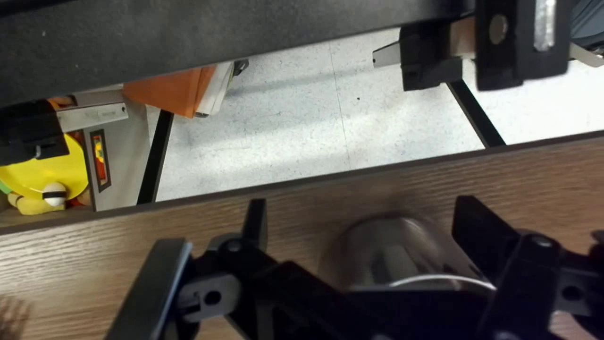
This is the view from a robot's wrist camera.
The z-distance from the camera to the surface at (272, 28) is 17.5 centimeters.
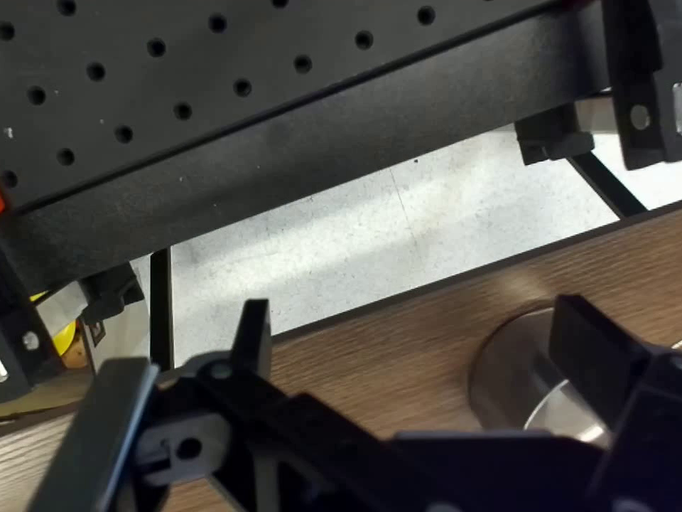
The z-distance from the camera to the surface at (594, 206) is 108.3 centimeters.
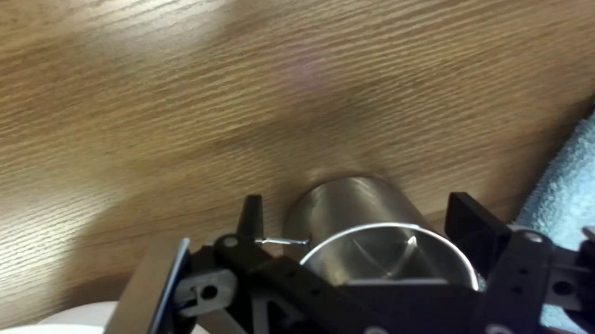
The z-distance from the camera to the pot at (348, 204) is 18.7 centimeters.
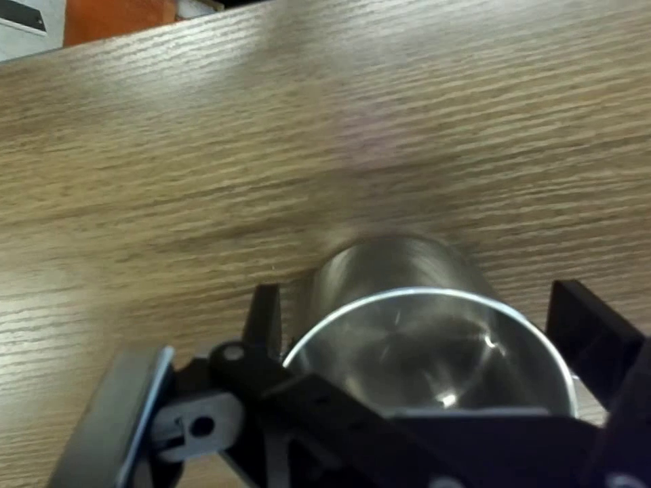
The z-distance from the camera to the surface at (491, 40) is 18.7 centimeters.
